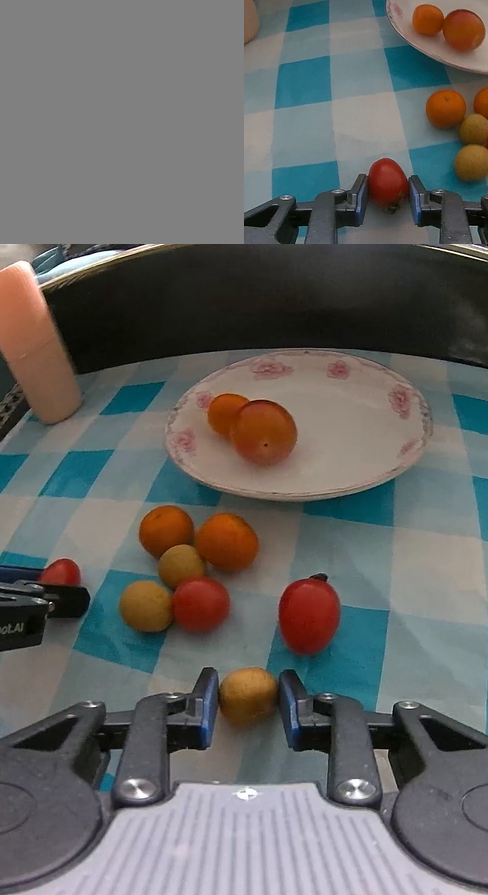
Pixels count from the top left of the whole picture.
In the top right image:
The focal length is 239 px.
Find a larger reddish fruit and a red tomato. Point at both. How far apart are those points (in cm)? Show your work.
Larger reddish fruit: pixel (464, 30), depth ≈ 20.6 cm
Red tomato: pixel (387, 182), depth ≈ 14.5 cm
Difference across the image ≈ 14.4 cm
Depth difference = 20.6 - 14.5 = 6.1 cm
Total distance = √(difference across the image² + depth difference²) = √(14.4² + 6.1²) = 15.6 cm
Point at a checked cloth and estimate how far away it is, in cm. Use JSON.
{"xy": [301, 115], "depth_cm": 20.1}
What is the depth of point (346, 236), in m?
0.155
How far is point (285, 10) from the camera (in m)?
0.276
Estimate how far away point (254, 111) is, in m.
0.200
